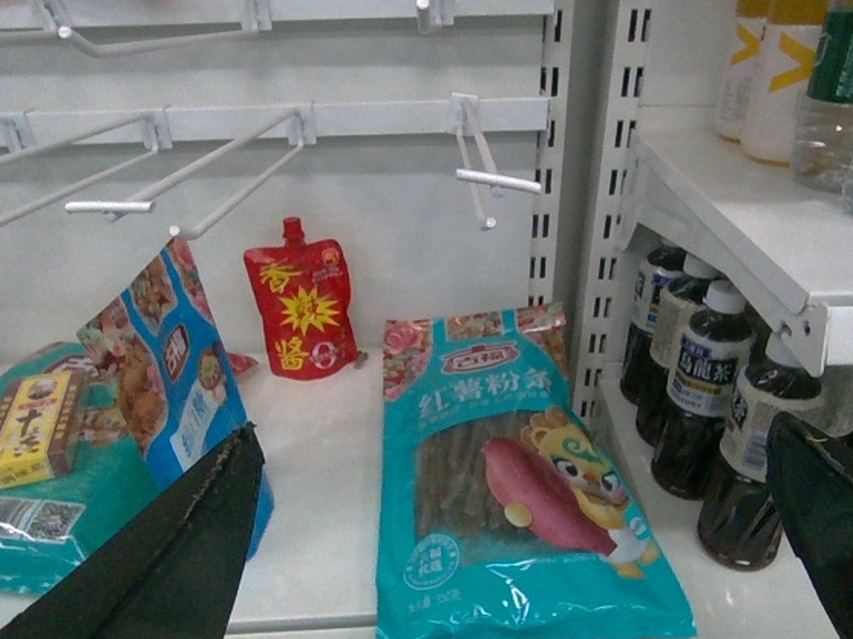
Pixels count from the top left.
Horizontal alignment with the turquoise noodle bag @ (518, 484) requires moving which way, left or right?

right

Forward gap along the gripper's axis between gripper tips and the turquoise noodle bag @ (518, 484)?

approx. 25.2 centimeters

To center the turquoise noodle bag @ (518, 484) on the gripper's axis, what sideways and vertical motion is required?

right by 4.0 centimeters, down by 26.8 centimeters

